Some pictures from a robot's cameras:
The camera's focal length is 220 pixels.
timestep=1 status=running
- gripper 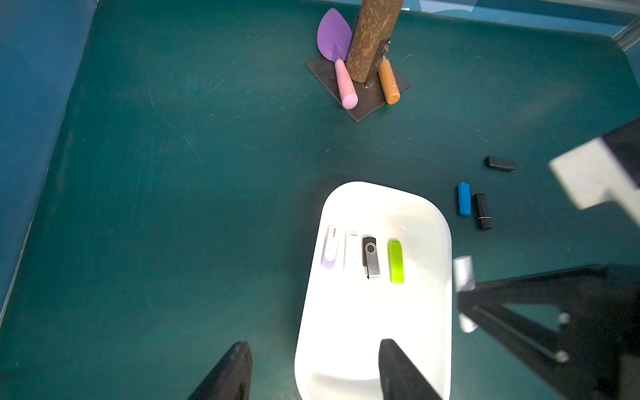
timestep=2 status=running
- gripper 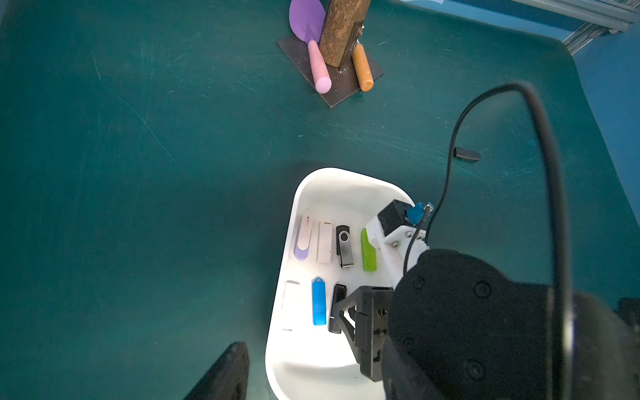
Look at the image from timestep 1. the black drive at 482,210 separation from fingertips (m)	0.371
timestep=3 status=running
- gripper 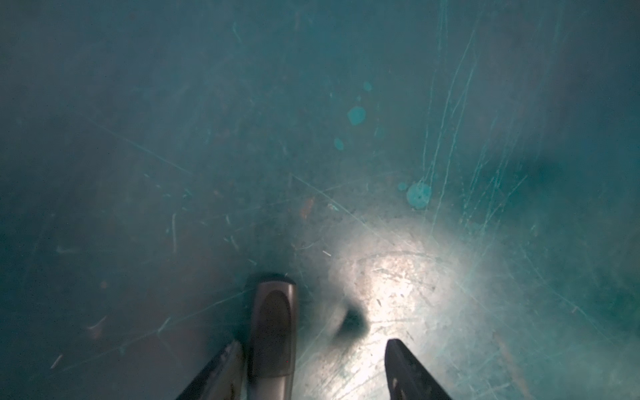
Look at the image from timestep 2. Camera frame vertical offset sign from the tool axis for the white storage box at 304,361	down
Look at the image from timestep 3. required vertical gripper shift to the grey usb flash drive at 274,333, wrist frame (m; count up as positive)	0.005
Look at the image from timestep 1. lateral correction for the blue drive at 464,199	right
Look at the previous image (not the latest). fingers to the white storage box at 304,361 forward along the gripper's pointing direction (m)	0.102
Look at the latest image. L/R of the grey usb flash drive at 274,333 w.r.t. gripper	left
